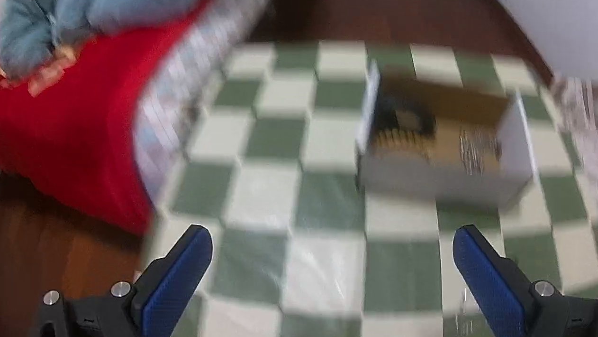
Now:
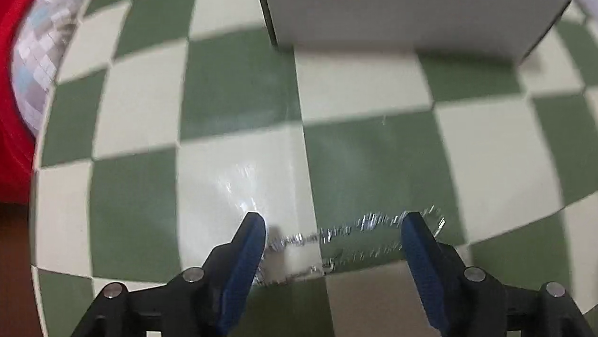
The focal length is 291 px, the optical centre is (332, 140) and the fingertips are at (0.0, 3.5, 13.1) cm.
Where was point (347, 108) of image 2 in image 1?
[392, 233]
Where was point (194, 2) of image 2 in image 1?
[303, 133]
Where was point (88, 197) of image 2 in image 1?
[219, 248]
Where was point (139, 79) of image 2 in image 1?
[261, 181]
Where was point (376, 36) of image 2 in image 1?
[415, 192]
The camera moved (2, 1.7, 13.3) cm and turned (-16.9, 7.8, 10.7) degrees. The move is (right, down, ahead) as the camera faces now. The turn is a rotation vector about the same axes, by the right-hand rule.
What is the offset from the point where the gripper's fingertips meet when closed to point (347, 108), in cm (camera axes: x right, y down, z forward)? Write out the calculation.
Match in image 1: (392, 233)
Lens distortion: too large to triangulate
Depth by eye ≈ 16.1 cm
Right of the camera = (x - centre x) × depth / focal length = (347 - 332) × 16.1 / 291 = 0.8 cm
Down from the camera = (y - centre y) × depth / focal length = (108 - 140) × 16.1 / 291 = -1.8 cm
From the fingertips = (right, down, depth) - fingertips = (0.8, -1.8, 16.1) - (0.0, 3.5, 13.1) = (0.8, -5.3, 3.0) cm
Would closing now pinch that exact spot? no
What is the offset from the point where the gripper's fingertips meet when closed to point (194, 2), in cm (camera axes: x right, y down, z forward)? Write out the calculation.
Match in image 1: (303, 133)
Lens distortion: too large to triangulate
Depth by eye ≈ 19.5 cm
Right of the camera ≈ -11.1 cm
Down from the camera ≈ -11.1 cm
From the fingertips = (right, down, depth) - fingertips = (-11.1, -11.1, 19.5) - (0.0, 3.5, 13.1) = (-11.1, -14.6, 6.4) cm
Would closing now pinch that exact spot? no
